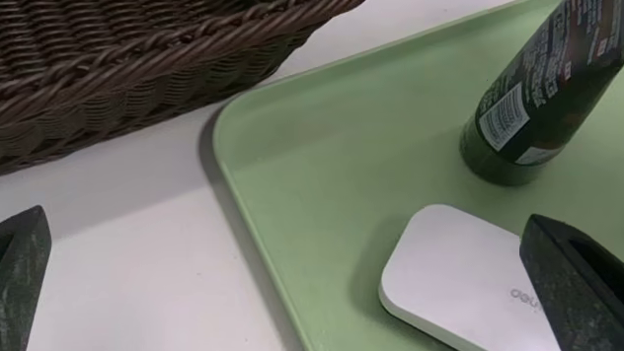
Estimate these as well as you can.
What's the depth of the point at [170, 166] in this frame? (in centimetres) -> It's about 34.7 centimetres away.
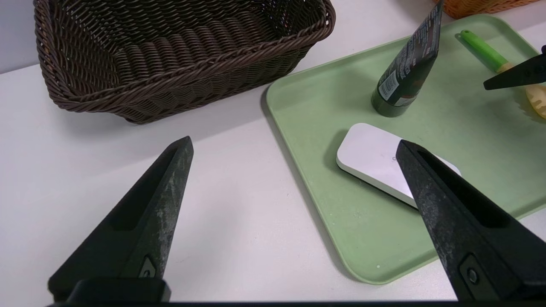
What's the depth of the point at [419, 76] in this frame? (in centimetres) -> It's about 26.9 centimetres away.
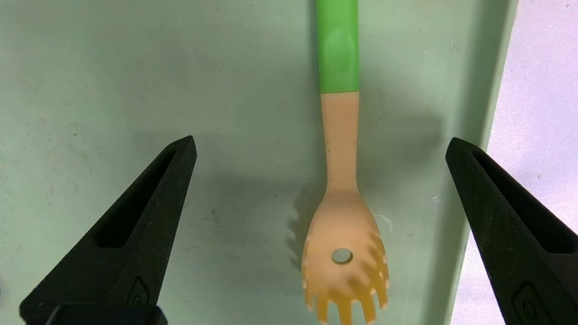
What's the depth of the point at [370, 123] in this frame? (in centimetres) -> It's about 13.5 centimetres away.
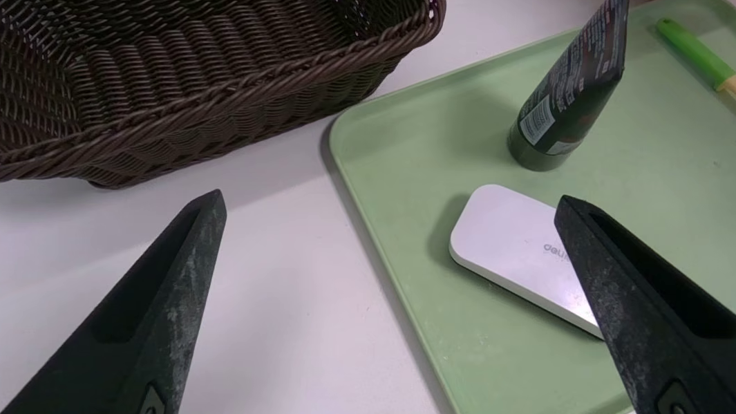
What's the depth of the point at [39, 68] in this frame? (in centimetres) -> It's about 32.5 centimetres away.
